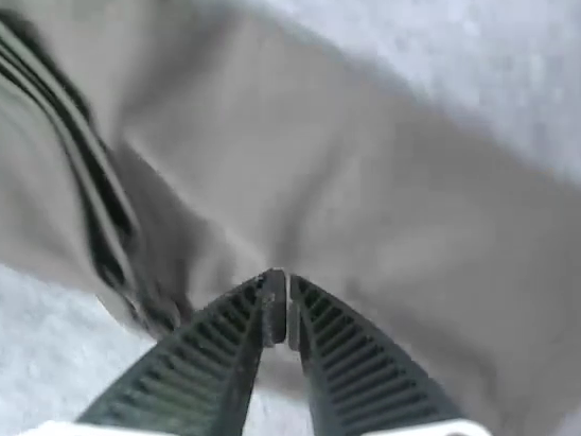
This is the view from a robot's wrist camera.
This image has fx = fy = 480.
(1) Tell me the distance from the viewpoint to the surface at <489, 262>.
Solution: 19.3 cm or so.
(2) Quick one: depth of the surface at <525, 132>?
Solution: Around 16.8 cm.
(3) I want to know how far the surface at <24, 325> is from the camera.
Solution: The camera is 22.4 cm from the surface at <24, 325>.
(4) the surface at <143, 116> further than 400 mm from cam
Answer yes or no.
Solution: No
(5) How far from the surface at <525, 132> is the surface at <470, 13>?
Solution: ~4.7 cm
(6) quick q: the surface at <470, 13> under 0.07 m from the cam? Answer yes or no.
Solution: No
